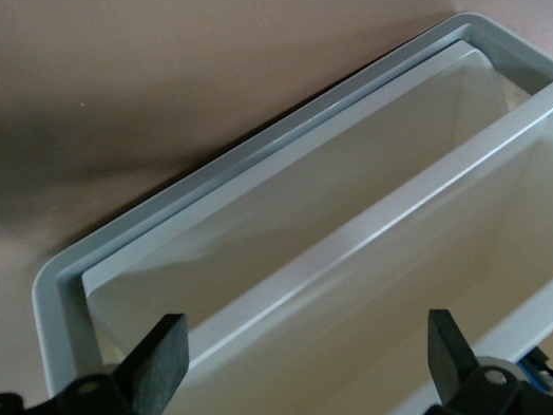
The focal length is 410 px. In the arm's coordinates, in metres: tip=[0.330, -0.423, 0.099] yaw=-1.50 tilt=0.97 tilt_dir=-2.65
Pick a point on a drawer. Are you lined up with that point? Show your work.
Drawer: pixel (280, 214)
Where the gripper would land, going straight down: (211, 149)
Error right in the image ≈ 0.018 m
Error up in the image ≈ -0.039 m
Image right, in the arm's axes = (cos(yaw), sin(yaw)) = (cos(-1.50), sin(-1.50)) = (0.071, -0.997)
Image up, in the arm's axes = (-sin(yaw), cos(yaw)) = (0.997, 0.071)
Move = error right · image right + error up · image up = 0.018 · (0.071, -0.997) + (-0.039) · (0.997, 0.071) = (-0.038, -0.021) m
Target = tip + move = (0.330, -0.423) + (-0.038, -0.021) = (0.292, -0.444) m
Distance to move = √((-0.038)² + (-0.021)²) = 0.043 m
Lined up (within 0.02 m)? 0.043 ≥ 0.02, so no
